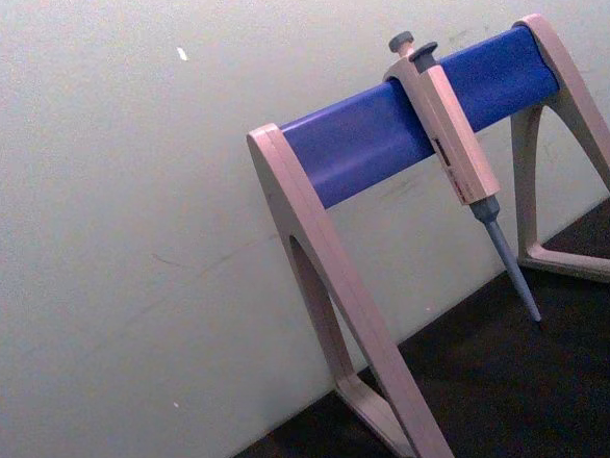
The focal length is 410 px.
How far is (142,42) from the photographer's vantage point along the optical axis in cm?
32.2

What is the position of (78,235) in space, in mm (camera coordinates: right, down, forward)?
(-185, 5, 335)

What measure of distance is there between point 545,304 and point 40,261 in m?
0.39

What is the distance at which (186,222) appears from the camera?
1.187 ft

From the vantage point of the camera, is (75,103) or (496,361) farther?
(75,103)

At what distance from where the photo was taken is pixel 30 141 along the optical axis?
0.31m

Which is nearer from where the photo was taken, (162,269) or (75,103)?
(75,103)

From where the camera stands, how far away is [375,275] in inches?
16.73

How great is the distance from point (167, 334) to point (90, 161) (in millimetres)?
165

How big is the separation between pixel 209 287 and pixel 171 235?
0.06 meters

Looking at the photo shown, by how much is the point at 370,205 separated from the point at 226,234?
14.5cm

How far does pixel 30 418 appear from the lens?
35.1 cm

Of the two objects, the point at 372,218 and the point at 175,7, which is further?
the point at 372,218

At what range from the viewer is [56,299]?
1.113 feet

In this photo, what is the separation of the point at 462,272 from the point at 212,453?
0.33 m

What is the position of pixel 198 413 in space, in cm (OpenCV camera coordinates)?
(-10.4, 17.9, 39.9)

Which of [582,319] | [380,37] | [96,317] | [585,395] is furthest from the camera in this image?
[380,37]

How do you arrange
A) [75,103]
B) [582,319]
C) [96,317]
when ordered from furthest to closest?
1. [96,317]
2. [75,103]
3. [582,319]

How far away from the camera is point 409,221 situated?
43.2cm

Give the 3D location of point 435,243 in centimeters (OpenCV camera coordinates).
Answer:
(14.2, 1.5, 44.5)

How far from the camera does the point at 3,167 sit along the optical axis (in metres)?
0.31

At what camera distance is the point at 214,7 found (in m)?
0.33

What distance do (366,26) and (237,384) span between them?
367mm
